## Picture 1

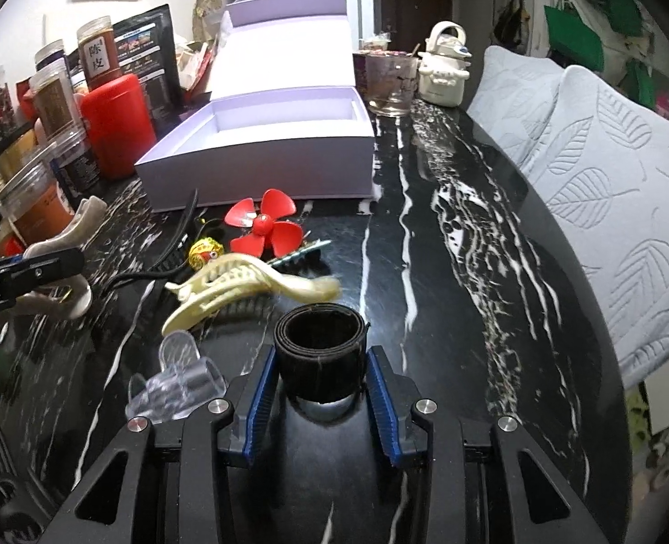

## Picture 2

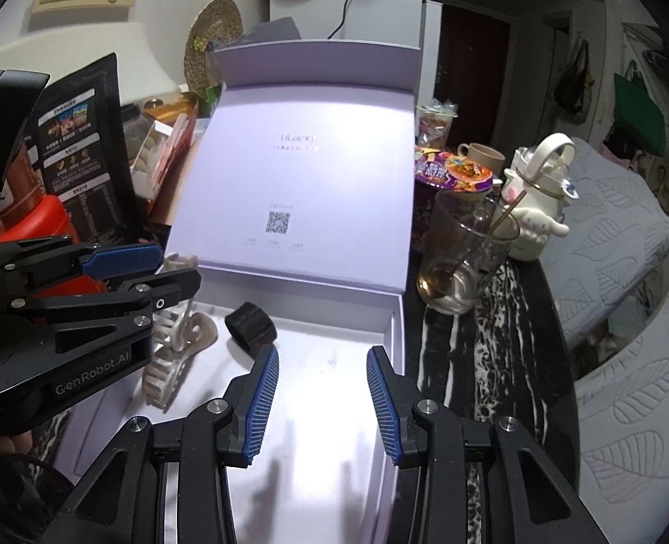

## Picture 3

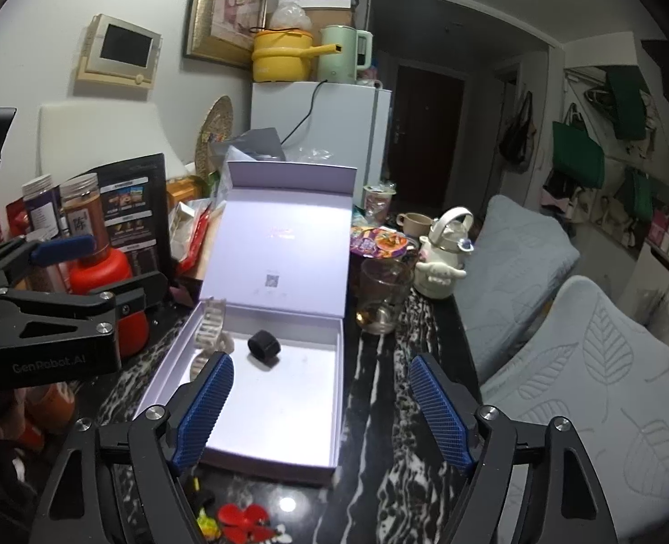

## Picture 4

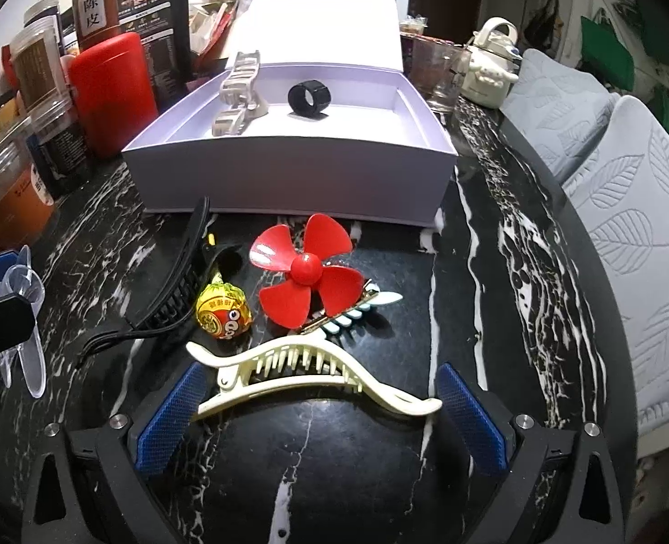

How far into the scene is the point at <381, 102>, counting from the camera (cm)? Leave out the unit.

30.5

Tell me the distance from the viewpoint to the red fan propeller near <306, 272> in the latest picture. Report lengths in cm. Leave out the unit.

12.2

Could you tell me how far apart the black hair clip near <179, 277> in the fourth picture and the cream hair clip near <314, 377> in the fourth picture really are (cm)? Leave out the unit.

8.0

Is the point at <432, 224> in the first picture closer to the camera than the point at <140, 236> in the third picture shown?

Yes.

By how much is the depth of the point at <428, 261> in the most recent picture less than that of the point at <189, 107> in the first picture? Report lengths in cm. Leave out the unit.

21.9

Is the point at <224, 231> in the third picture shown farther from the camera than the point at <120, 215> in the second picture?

Yes.

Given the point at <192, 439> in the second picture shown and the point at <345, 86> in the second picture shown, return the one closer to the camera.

point at <192, 439> in the second picture shown

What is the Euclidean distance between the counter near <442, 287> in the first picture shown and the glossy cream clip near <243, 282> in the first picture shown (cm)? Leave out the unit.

12.4

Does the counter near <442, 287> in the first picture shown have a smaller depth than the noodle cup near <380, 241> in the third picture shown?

Yes.

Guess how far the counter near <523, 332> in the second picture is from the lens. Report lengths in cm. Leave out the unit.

26.2

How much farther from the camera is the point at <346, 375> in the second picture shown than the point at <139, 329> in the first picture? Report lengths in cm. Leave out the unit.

7.0

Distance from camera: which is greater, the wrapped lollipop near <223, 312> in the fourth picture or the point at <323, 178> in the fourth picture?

point at <323, 178> in the fourth picture

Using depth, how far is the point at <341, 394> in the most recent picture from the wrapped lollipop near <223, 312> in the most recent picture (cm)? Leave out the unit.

6.4

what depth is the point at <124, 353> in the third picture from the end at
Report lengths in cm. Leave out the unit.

7.3

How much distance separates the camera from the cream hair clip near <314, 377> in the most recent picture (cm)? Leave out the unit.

11.4

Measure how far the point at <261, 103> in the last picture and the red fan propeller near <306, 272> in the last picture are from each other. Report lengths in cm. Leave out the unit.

26.3

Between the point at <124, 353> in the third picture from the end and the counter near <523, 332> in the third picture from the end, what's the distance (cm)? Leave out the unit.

34.8

